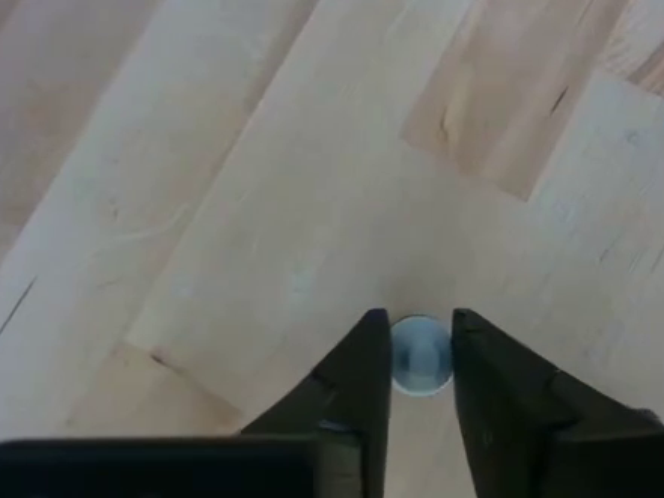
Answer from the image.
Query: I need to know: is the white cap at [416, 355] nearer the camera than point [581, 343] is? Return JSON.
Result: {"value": true}
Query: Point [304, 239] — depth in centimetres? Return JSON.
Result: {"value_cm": 14.8}
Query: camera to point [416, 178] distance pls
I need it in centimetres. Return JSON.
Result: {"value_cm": 14.6}
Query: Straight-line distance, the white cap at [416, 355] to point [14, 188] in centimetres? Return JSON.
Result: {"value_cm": 13.8}
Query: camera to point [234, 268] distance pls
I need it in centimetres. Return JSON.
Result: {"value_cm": 15.0}
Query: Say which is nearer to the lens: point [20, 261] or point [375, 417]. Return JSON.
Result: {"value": "point [375, 417]"}
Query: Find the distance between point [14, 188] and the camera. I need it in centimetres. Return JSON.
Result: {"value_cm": 16.4}
